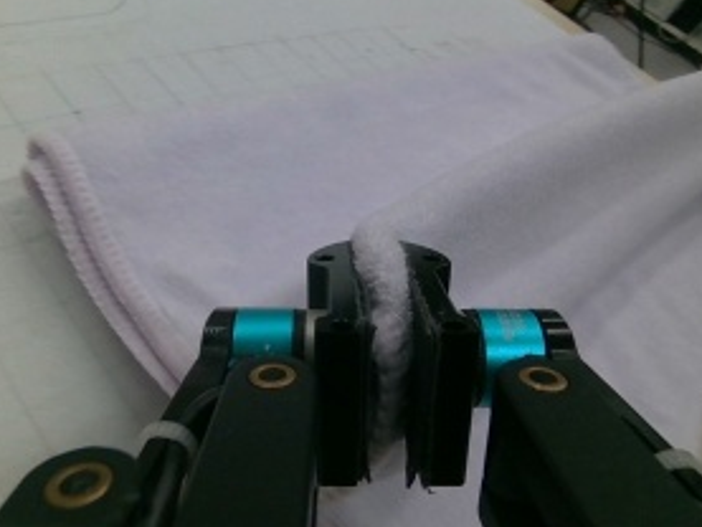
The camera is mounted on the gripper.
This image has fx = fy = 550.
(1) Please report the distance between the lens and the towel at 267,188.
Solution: roughly 19 cm
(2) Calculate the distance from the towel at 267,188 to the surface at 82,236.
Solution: roughly 7 cm
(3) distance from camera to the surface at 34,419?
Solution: roughly 12 cm
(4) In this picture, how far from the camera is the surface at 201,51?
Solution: roughly 24 cm
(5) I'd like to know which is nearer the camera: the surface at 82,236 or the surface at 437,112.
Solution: the surface at 82,236
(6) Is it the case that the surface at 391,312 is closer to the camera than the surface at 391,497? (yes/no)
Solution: yes
